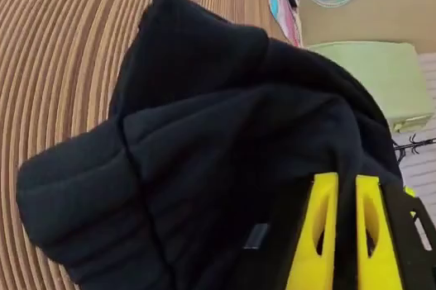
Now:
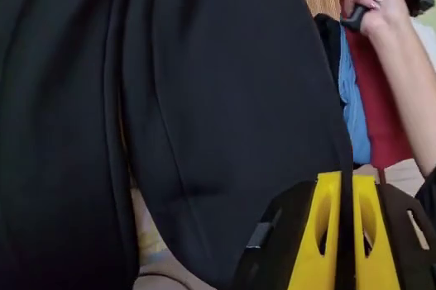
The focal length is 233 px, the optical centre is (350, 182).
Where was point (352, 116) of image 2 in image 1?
hidden
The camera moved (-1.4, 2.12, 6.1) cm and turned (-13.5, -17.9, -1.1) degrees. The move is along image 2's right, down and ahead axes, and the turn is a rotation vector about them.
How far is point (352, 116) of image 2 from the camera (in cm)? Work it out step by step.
In image 1: hidden, so can't triangulate
Depth ~ 48.4 cm
